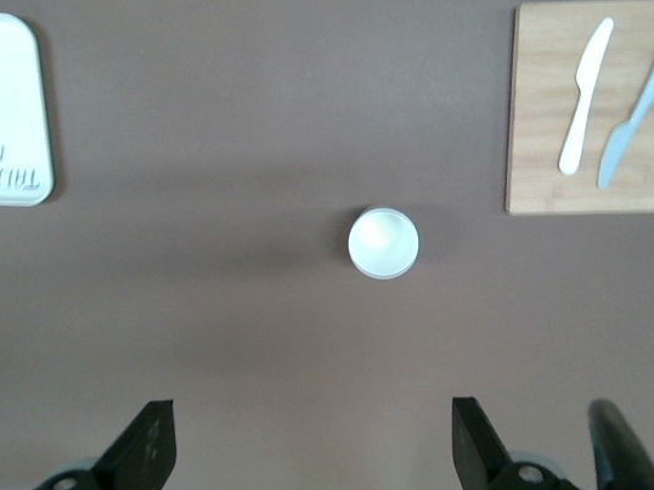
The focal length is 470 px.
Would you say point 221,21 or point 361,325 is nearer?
point 221,21

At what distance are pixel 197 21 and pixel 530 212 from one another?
0.46 metres

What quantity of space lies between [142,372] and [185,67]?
410 millimetres

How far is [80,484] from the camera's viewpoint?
10.7 centimetres

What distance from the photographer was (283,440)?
680 millimetres

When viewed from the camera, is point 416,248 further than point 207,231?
No

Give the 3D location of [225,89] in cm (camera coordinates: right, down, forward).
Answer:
(-12.0, -18.5, 55.9)

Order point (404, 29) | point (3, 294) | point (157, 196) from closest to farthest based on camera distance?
point (404, 29), point (157, 196), point (3, 294)

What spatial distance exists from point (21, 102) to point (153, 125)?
6.25 inches

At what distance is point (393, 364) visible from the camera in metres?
0.64

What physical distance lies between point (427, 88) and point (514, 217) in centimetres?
19.4

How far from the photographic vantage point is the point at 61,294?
0.64 meters

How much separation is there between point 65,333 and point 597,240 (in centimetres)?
71.6

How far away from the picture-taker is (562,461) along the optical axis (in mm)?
670

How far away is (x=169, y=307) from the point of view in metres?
0.64

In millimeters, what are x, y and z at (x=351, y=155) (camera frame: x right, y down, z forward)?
(31, -110, 572)

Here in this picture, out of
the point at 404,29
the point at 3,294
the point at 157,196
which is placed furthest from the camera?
the point at 3,294

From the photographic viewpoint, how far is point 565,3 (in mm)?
510

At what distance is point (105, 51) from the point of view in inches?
21.80

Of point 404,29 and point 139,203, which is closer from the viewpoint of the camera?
point 404,29

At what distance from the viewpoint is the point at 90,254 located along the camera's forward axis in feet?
2.04

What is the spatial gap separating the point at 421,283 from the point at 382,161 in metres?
0.17

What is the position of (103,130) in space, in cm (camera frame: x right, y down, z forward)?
(-27.2, -14.0, 57.8)
